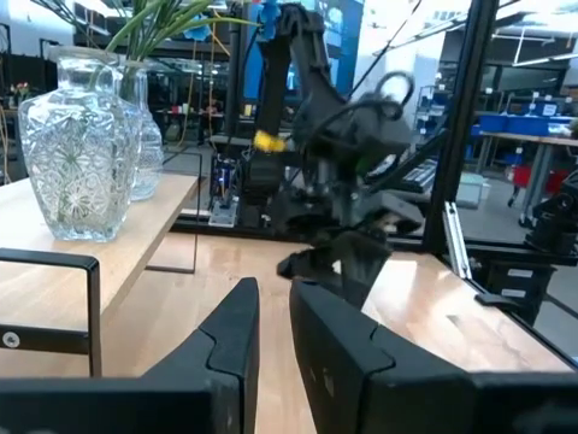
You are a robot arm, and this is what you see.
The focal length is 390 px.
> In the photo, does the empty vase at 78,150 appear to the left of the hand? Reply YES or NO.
YES
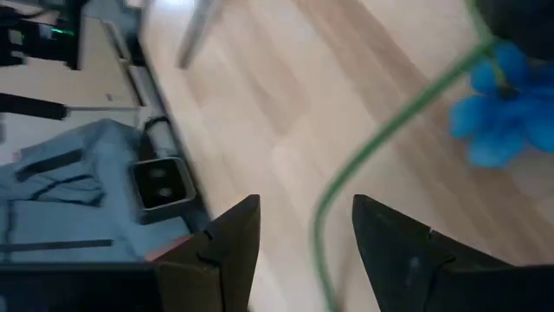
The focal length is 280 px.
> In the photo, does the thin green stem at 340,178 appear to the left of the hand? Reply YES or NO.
NO
